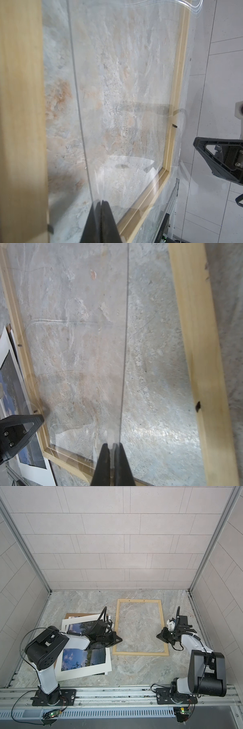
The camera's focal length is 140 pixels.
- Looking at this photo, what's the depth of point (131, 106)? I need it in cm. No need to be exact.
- approximately 16 centimetres
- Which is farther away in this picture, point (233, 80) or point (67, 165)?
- point (233, 80)
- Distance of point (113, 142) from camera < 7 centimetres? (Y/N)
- N
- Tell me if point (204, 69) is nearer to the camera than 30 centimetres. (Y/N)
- N
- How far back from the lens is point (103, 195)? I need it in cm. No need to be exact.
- approximately 13 centimetres
